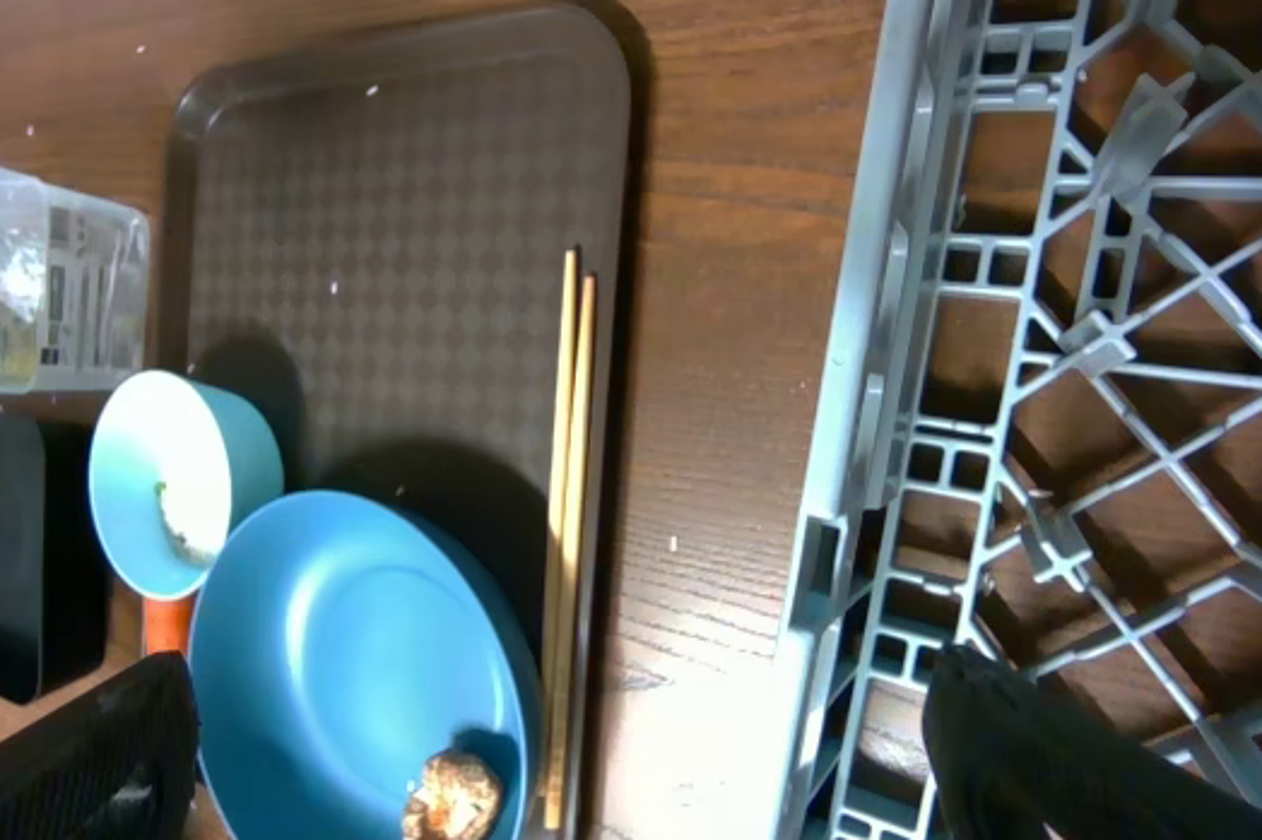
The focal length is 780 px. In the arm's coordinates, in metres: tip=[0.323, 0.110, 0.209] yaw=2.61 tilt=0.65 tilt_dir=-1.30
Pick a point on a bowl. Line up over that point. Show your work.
Bowl: pixel (364, 672)
Where the gripper would land: (793, 568)
Offset right in the image ≈ -0.236 m
Offset up in the image ≈ -0.088 m
Image right, in the arm's axes = (cos(yaw), sin(yaw)) = (cos(2.61), sin(2.61)) = (-0.862, 0.507)
Image up, in the arm's axes = (-sin(yaw), cos(yaw)) = (-0.507, -0.862)
Move = offset right × image right + offset up × image up = -0.236 × (-0.862, 0.507) + (-0.088) × (-0.507, -0.862) = (0.248, -0.044) m
Goal = tip + move = (0.323, 0.110) + (0.248, -0.044) = (0.571, 0.066) m
Distance to move = √(0.248² + (-0.044)²) = 0.252 m
Lined up already (within 0.02 m)? 0.252 ≥ 0.02, so no
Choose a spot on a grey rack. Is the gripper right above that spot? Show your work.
Grey rack: pixel (957, 71)
Where the gripper would land: (793, 568)
Offset right in the image ≈ 0.035 m
Offset up in the image ≈ 0.141 m
Image right, in the arm's axes = (cos(yaw), sin(yaw)) = (cos(2.61), sin(2.61)) = (-0.862, 0.507)
Image up, in the arm's axes = (-sin(yaw), cos(yaw)) = (-0.507, -0.862)
Move = offset right × image right + offset up × image up = 0.035 × (-0.862, 0.507) + 0.141 × (-0.507, -0.862) = (-0.102, -0.104) m
Goal = tip + move = (0.323, 0.110) + (-0.102, -0.104) = (0.221, 0.006) m
Distance to move = √((-0.102)² + (-0.104)²) = 0.146 m
Lined up (within 0.02 m)? 0.146 ≥ 0.02, so no
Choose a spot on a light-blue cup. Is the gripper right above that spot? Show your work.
Light-blue cup: pixel (181, 434)
Where the gripper would land: (793, 568)
Offset right in the image ≈ -0.363 m
Offset up in the image ≈ 0.033 m
Image right, in the arm's axes = (cos(yaw), sin(yaw)) = (cos(2.61), sin(2.61)) = (-0.862, 0.507)
Image up, in the arm's axes = (-sin(yaw), cos(yaw)) = (-0.507, -0.862)
Move = offset right × image right + offset up × image up = -0.363 × (-0.862, 0.507) + 0.033 × (-0.507, -0.862) = (0.296, -0.212) m
Goal = tip + move = (0.323, 0.110) + (0.296, -0.212) = (0.619, -0.102) m
Distance to move = √(0.296² + (-0.212)²) = 0.364 m
Lined up (within 0.02 m)? 0.364 ≥ 0.02, so no
